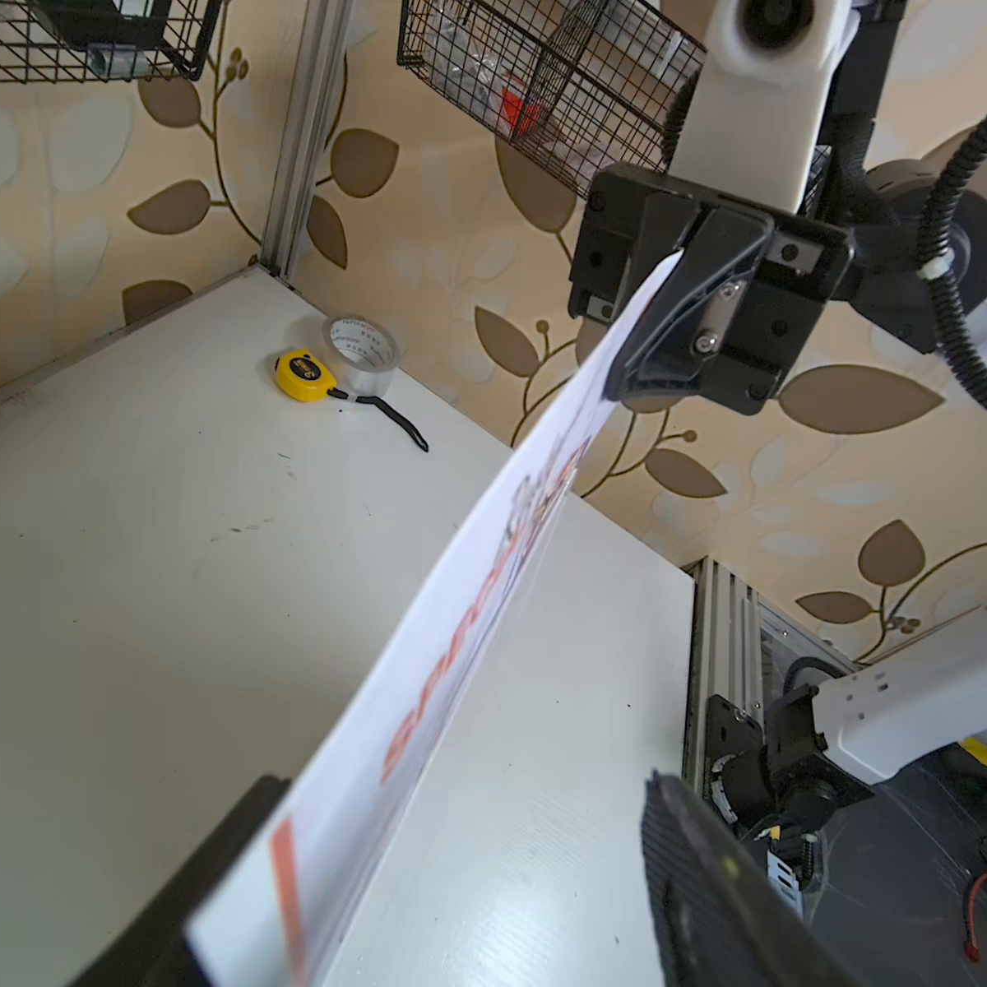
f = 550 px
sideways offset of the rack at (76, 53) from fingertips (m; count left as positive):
+0.167
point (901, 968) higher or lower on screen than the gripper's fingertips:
lower
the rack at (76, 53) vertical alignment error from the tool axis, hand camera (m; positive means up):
+0.139
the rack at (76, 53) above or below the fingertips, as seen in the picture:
above
